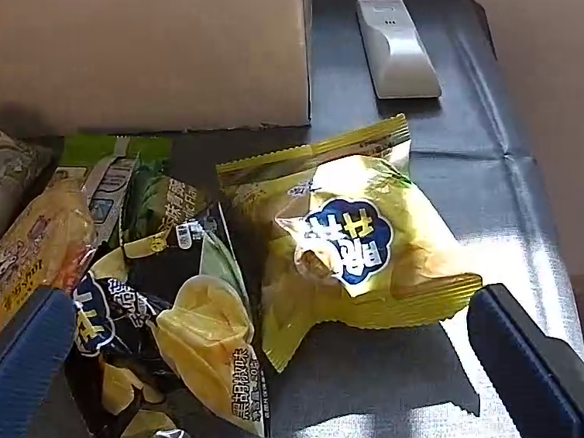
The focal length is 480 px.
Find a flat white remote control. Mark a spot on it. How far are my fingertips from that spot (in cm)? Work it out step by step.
Where the fingertips would meet: at (269, 284), depth ≈ 12.9 cm
Flat white remote control: at (396, 47), depth ≈ 32.3 cm
Ahead = object depth - fingertip depth = 32.3 - 12.9 = 19.4 cm
Right of the fingertips ≈ 9.2 cm
Down from the fingertips ≈ -11.1 cm
Total distance = √(ahead² + right² + down²) = √(19.4² + 9.2² + (-11.1)²) = 24.2 cm
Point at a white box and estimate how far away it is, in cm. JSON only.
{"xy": [121, 43], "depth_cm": 26.8}
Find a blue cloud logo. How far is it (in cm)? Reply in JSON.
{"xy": [352, 237], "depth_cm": 19.9}
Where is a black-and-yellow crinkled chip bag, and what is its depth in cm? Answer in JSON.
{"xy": [159, 329], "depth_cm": 15.7}
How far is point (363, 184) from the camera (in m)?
0.211
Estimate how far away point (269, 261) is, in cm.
19.8
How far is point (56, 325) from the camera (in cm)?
9.8
